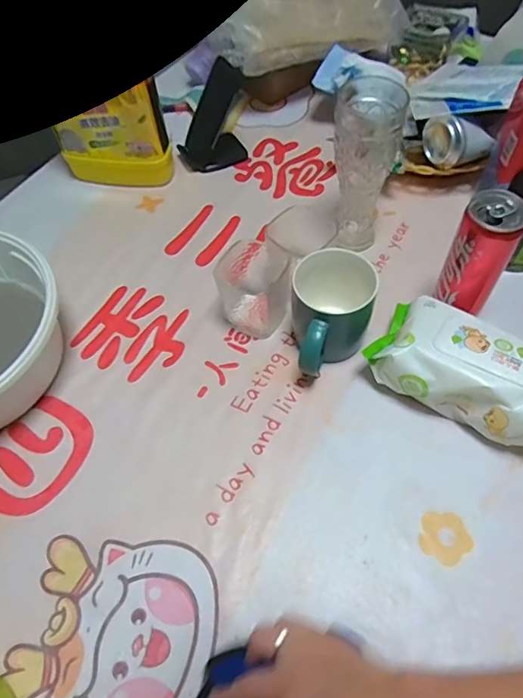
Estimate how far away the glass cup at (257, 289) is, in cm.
52.1
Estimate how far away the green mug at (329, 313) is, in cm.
48.1
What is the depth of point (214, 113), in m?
0.60
